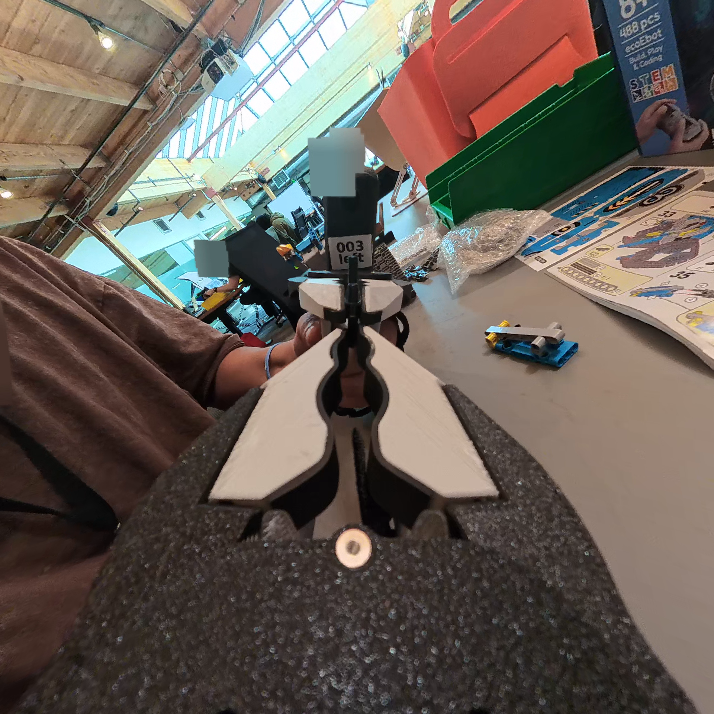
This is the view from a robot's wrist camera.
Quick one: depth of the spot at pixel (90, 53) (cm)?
About 323.7 cm.
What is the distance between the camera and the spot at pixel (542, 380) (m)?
About 0.217 m.
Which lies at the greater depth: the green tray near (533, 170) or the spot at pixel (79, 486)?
The green tray near (533, 170).
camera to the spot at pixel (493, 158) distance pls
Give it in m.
About 0.396 m.
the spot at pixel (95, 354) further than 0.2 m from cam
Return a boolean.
True
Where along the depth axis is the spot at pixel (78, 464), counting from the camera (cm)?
About 25.9 cm.
